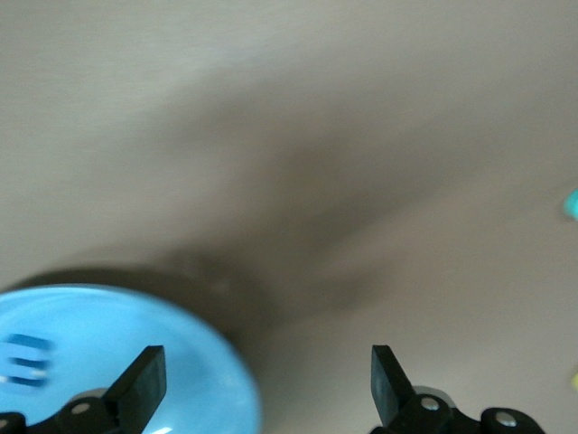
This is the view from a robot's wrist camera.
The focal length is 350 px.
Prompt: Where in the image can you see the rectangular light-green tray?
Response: rectangular light-green tray not visible

